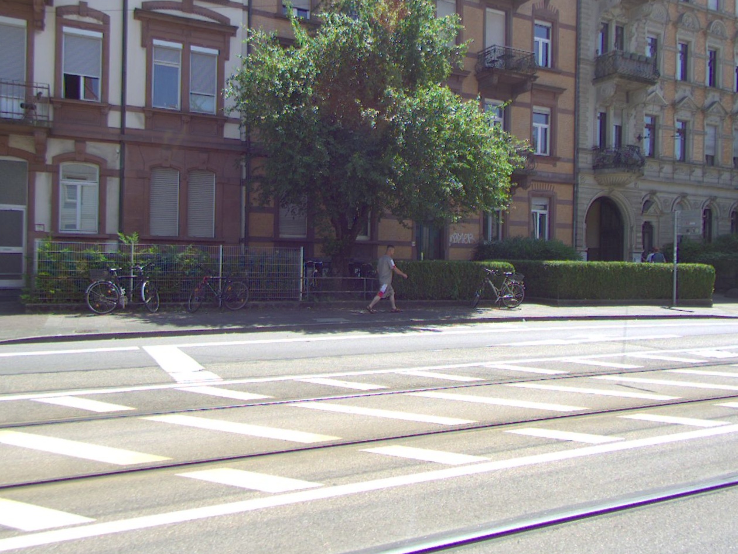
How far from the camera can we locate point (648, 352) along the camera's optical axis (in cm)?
952

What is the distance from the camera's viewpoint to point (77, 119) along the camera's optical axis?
1583 cm

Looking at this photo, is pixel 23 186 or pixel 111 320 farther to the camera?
pixel 23 186

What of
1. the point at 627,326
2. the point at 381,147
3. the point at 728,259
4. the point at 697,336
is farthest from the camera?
the point at 728,259

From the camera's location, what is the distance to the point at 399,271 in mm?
14323

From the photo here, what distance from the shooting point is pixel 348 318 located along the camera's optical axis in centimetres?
1235

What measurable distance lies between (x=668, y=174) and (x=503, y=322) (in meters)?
20.5

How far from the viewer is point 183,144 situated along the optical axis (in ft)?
56.7

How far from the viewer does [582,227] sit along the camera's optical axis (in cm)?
3032

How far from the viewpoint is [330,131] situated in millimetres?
15417

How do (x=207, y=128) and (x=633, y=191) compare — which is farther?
(x=633, y=191)

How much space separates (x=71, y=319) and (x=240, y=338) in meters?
3.89

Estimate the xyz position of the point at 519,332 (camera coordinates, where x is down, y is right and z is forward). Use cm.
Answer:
(102, 287, 1161)

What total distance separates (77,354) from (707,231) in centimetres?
2997

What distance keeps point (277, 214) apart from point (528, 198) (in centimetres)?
1139

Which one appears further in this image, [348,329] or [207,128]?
[207,128]

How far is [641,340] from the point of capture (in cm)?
1099

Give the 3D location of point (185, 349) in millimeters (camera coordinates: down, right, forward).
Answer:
(1055, -2762, 8453)

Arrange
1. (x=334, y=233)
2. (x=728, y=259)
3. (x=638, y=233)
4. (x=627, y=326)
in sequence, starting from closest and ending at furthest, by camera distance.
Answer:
(x=627, y=326) < (x=334, y=233) < (x=728, y=259) < (x=638, y=233)

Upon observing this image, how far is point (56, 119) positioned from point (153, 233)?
417 cm

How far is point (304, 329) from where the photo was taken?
36.5ft

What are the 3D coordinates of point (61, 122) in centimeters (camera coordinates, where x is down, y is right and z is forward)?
(-427, -888, 1558)

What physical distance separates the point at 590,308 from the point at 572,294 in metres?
2.67
